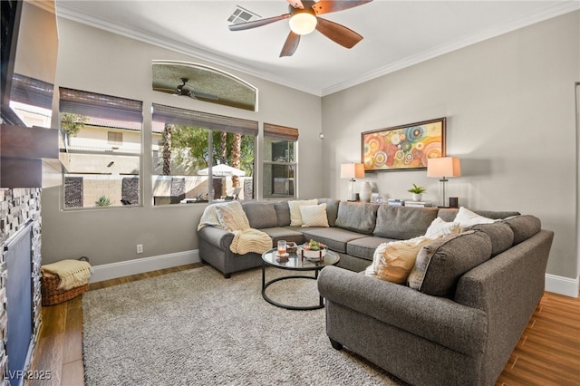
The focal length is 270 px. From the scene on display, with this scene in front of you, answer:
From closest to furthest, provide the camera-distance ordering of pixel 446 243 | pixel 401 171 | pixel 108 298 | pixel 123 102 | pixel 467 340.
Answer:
1. pixel 467 340
2. pixel 446 243
3. pixel 108 298
4. pixel 123 102
5. pixel 401 171

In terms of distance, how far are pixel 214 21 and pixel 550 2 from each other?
3.62 metres

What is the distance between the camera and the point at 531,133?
3.14 metres

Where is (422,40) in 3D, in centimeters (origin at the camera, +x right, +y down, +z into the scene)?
(176, -203, 365)

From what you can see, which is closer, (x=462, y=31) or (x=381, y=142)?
(x=462, y=31)

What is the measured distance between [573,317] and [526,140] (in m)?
1.87

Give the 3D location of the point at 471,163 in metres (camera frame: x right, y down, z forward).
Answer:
(2.37, -0.38, 3.59)

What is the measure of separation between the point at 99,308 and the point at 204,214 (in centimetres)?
170

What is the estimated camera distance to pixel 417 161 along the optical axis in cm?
408

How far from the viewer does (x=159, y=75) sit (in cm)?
381

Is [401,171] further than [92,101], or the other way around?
[401,171]

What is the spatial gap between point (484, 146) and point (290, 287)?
2984 mm

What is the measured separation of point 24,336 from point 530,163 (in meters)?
4.73

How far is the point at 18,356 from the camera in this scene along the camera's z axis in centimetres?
147

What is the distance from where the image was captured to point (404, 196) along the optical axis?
426cm

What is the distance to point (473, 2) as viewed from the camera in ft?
9.51

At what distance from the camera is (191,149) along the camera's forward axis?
410 centimetres

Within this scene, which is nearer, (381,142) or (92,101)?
(92,101)

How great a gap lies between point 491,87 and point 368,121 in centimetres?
177

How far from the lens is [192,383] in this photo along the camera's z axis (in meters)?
1.62

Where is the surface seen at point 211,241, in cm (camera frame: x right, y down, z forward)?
(-101, 62, 353)

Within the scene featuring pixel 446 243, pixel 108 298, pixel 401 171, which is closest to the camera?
pixel 446 243

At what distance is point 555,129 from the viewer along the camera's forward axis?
9.80ft
